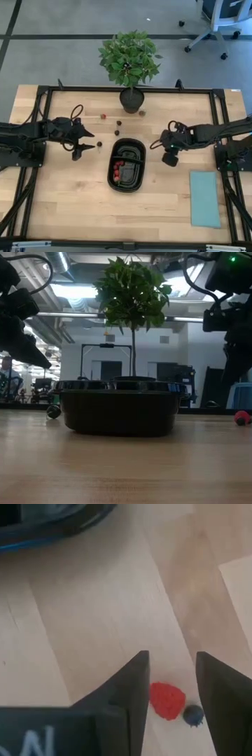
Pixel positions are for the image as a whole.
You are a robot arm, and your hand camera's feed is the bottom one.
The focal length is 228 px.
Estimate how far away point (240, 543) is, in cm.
18.9
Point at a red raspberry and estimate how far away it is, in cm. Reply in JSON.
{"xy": [166, 700], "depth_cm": 15.6}
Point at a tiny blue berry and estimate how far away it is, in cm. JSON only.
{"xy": [192, 714], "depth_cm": 16.3}
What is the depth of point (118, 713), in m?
0.058
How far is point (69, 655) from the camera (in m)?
0.164
